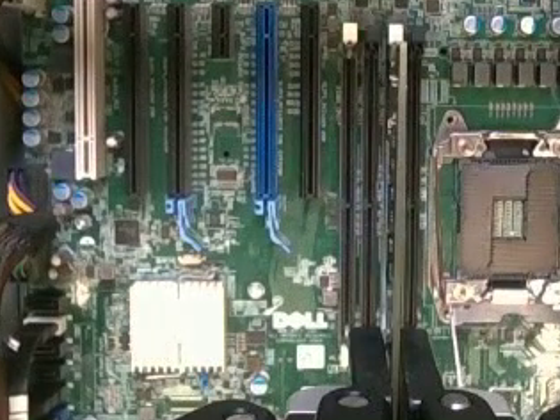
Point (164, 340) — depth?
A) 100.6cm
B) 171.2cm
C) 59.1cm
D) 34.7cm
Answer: D
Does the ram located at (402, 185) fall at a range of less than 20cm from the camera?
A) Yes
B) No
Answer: B
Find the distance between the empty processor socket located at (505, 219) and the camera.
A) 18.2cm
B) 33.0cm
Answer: B
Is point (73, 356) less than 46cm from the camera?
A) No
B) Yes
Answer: B
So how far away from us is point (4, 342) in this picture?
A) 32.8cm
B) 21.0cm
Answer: A
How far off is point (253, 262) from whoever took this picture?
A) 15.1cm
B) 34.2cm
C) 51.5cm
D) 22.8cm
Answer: B
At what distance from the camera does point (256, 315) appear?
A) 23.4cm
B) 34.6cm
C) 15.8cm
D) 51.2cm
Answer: B
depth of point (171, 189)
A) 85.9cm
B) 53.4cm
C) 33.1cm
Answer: C
